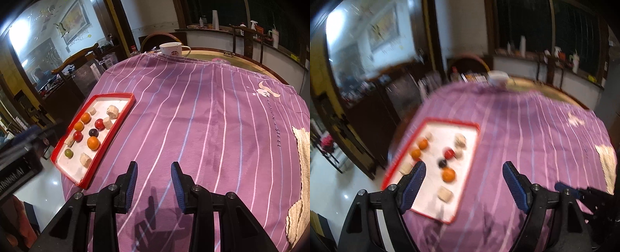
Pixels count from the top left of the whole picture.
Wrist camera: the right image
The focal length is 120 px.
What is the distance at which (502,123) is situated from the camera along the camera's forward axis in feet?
1.350

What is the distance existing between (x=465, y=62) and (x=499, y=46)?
605 millimetres

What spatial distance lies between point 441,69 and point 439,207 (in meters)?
1.896

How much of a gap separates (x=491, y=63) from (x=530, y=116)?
1.413m

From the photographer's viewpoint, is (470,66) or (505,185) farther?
(470,66)

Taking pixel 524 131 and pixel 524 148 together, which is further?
pixel 524 131

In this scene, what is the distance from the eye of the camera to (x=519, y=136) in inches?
13.94

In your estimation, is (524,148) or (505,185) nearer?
(505,185)

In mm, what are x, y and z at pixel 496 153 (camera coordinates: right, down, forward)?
(89, 63, 321)

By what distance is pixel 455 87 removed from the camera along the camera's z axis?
0.517 metres

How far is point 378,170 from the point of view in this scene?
1114 mm

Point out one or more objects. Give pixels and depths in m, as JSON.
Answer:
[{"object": "tray", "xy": [472, 150], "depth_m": 0.337}, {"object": "orange fruit", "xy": [448, 175], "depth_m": 0.258}]

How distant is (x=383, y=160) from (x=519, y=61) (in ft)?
7.063

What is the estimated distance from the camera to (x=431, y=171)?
0.295 metres

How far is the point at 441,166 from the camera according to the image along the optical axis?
0.959 ft

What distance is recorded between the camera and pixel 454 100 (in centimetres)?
49.4

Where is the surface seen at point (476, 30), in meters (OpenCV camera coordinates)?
(0.168, -1.426, 1.252)

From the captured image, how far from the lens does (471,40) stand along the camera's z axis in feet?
4.560
